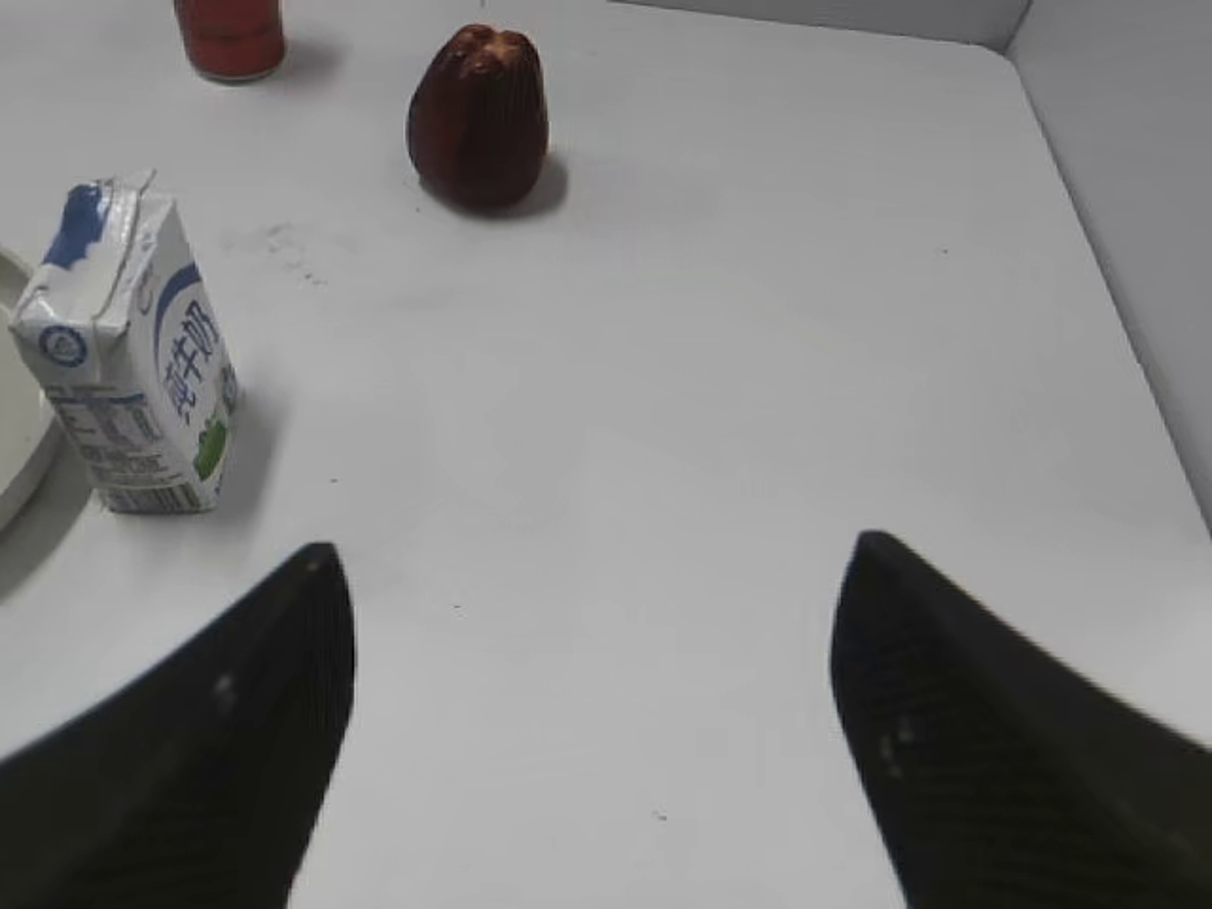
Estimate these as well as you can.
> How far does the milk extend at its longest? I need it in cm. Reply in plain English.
At its longest, the milk measures roughly 12.2 centimetres.
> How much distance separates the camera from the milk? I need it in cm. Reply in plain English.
The distance between the lens and the milk is 30.1 centimetres.
